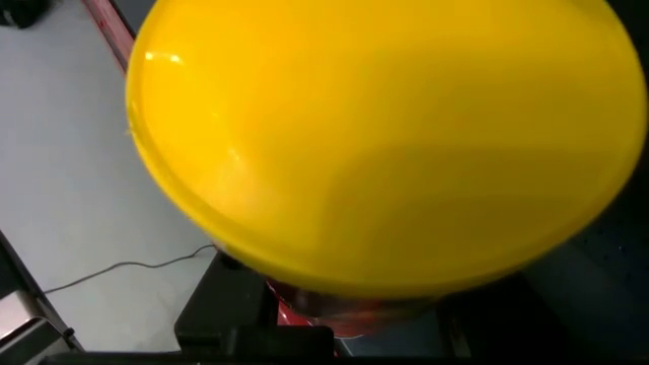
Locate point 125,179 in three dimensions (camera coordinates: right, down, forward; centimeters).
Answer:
(-81.9, -0.9, 139.5)

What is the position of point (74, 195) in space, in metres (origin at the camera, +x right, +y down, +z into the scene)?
(-0.995, 0.053, 1.347)

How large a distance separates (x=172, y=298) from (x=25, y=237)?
2.001 feet

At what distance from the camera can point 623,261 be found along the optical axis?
1.153 ft

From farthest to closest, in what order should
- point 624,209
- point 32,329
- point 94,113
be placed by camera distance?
point 94,113
point 32,329
point 624,209

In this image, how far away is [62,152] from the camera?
1.410 metres

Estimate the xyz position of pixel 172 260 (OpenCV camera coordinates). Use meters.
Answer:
(-0.576, 0.301, 1.295)

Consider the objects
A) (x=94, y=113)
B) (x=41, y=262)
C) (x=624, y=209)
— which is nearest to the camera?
(x=624, y=209)

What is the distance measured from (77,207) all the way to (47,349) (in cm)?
110.9

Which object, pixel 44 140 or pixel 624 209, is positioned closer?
pixel 624 209

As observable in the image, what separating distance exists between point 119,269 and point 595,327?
1.397 m

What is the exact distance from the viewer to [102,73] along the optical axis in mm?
1577

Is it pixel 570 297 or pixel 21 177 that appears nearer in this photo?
pixel 570 297

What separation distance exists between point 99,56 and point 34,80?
29.0cm

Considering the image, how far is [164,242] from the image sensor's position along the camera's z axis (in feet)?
4.318

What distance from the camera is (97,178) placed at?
1.384 m

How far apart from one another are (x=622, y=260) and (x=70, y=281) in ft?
5.043

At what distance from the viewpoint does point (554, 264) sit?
0.396 metres

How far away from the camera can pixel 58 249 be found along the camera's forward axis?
1.263 metres

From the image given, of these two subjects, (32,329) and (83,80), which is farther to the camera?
(83,80)

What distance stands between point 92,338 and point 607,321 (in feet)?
4.650

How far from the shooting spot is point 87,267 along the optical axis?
1.250 metres

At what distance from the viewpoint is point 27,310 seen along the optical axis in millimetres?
420
